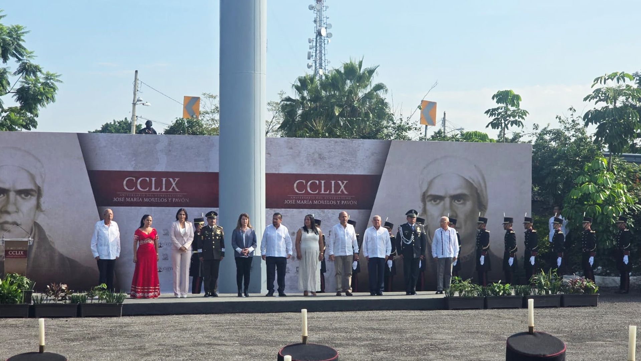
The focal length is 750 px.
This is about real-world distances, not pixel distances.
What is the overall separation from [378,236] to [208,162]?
4319 mm

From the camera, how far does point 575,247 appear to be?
16625 millimetres

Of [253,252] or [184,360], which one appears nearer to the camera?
[184,360]

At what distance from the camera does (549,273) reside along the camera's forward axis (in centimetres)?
1267

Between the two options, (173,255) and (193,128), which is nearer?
(173,255)

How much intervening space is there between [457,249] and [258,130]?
4314 mm

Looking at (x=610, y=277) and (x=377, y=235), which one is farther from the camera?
(x=610, y=277)

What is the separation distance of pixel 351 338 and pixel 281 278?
3.83 m

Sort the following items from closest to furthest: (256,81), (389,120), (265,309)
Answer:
1. (265,309)
2. (256,81)
3. (389,120)

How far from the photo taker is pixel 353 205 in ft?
50.9

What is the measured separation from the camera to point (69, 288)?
48.6 feet

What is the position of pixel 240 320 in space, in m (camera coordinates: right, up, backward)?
(-1.11, -1.93, -10.28)

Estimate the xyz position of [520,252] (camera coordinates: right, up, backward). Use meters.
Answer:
(4.21, -1.51, -15.72)

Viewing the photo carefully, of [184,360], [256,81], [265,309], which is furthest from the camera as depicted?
[256,81]

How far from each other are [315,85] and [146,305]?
1823 cm

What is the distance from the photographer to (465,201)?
1574 centimetres

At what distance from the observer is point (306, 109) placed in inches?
1066

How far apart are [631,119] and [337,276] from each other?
29.5ft

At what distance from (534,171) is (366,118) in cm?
834

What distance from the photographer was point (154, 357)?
25.0 feet

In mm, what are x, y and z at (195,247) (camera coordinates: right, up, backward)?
(-2297, -1221, -13664)

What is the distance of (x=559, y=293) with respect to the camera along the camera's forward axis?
1218 centimetres

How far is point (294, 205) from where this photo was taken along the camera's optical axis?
1542cm
